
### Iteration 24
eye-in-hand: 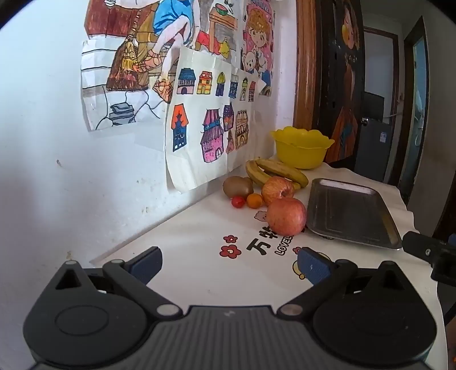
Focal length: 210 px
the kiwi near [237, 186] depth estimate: 43.6 cm.

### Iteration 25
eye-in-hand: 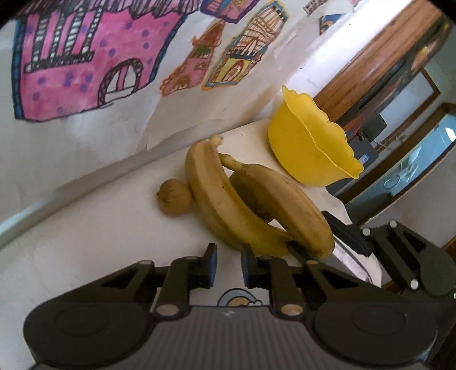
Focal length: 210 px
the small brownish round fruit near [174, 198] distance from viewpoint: 16.0 cm.
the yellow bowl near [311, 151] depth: 29.7 cm.
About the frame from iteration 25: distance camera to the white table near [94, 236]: 11.5 cm.
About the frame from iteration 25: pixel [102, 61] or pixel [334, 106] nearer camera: Pixel [102, 61].
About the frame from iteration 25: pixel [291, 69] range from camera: 34.3 cm.
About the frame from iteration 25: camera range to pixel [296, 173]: 35.0 cm.
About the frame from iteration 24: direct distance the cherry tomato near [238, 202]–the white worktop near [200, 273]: 19.3 cm.
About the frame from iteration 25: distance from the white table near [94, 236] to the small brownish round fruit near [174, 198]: 6.8 cm.
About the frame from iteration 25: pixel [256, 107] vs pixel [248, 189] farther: Pixel [256, 107].
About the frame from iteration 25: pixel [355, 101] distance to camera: 38.3 cm.
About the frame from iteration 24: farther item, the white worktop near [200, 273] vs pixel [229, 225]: Pixel [229, 225].
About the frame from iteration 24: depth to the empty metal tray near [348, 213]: 41.7 cm.
